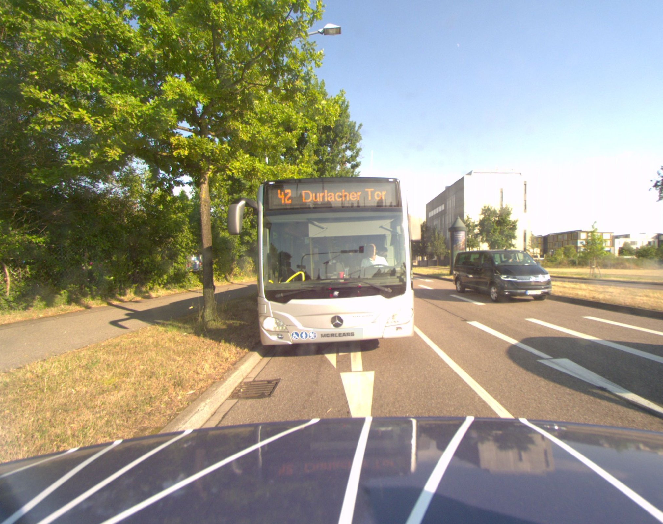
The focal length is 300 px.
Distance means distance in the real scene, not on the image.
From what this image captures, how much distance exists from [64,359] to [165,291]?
29.8 feet

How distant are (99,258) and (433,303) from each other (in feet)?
38.1

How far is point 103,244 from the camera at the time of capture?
11308 millimetres

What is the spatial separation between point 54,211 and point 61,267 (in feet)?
5.14

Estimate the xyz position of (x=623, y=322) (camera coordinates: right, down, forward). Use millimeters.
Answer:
(7312, 1502, 6529)

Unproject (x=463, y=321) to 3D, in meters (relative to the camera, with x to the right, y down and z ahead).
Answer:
(3.62, 1.61, 7.65)

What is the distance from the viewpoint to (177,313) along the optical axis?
389 inches

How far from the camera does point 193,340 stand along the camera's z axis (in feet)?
20.7

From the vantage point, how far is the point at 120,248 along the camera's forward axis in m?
11.6

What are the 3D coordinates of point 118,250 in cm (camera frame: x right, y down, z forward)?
(-732, -39, 1167)

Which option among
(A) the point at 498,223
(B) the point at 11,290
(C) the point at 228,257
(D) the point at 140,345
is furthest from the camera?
(A) the point at 498,223

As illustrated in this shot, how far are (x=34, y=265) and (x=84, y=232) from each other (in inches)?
76.0

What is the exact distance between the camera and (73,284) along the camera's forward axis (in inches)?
393

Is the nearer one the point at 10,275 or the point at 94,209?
the point at 10,275

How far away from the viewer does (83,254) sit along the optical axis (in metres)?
11.0

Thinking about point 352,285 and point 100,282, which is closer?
point 352,285

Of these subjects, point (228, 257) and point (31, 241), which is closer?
point (31, 241)

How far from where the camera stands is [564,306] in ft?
29.8

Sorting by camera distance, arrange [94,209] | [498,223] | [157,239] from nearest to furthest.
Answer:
[94,209], [157,239], [498,223]

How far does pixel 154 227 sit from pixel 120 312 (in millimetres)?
3848

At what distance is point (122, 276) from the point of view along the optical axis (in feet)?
39.2

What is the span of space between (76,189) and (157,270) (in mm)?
5368

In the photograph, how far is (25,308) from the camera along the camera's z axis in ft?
28.2
